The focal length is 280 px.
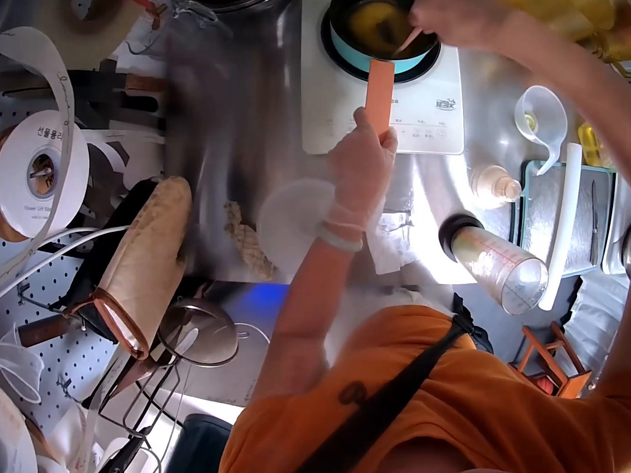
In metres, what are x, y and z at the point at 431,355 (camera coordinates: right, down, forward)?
(0.133, 0.141, 0.283)

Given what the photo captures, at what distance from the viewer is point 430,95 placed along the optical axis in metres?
0.394

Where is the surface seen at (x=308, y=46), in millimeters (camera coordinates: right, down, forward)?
(-20, -321, 388)

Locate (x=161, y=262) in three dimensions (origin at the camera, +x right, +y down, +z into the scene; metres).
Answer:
(-0.179, 0.029, 0.286)

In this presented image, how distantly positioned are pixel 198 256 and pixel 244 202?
208 millimetres

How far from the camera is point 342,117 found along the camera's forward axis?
41.5cm

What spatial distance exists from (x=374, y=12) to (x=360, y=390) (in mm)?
534

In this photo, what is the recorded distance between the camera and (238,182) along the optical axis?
78.2cm

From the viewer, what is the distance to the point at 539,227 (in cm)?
45.7

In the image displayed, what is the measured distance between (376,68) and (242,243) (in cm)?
37.4

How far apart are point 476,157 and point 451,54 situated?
208 mm

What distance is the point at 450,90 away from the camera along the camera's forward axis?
1.270 ft

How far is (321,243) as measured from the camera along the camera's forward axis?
13.37 inches

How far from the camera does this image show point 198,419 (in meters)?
0.381

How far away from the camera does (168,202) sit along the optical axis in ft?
0.953

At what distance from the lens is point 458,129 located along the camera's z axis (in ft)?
1.321
